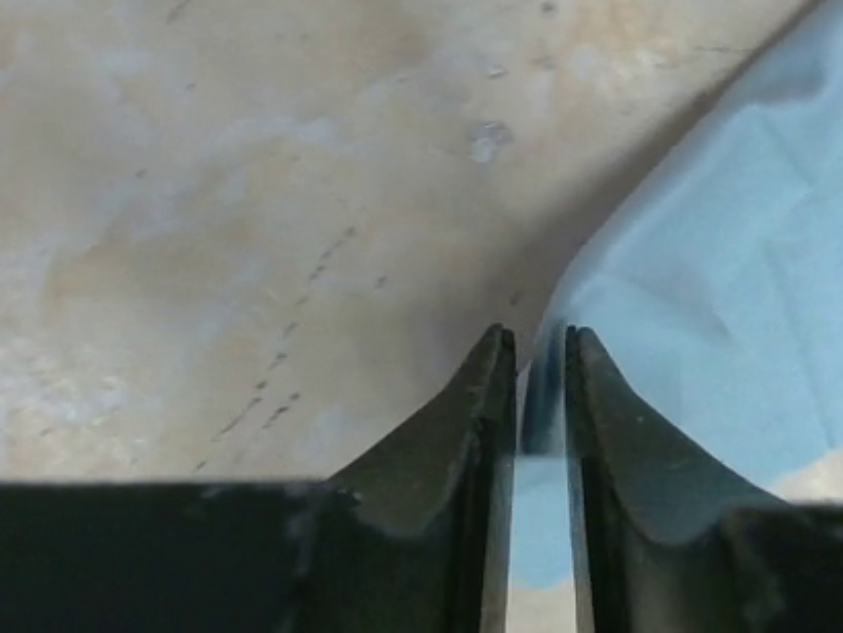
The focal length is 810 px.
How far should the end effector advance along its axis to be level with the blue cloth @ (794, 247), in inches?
about 1.5 inches
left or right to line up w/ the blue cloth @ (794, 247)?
right
